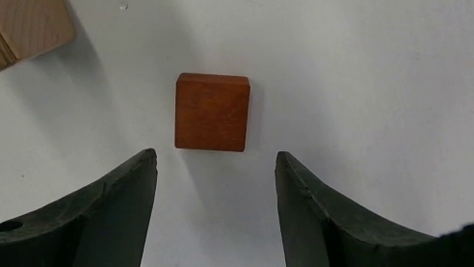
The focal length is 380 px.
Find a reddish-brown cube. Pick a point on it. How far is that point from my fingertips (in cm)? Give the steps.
Where the fingertips would meet: pixel (214, 158), depth ≈ 14.9 cm
Reddish-brown cube: pixel (213, 113), depth ≈ 15.5 cm
Ahead = object depth - fingertip depth = 15.5 - 14.9 = 0.6 cm
Right of the fingertips ≈ -0.1 cm
Down from the fingertips ≈ -1.8 cm
Straight-line distance = √(ahead² + right² + down²) = √(0.6² + (-0.1)² + (-1.8)²) = 1.9 cm
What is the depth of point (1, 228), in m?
0.076
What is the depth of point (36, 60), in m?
0.161
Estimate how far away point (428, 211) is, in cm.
18.8
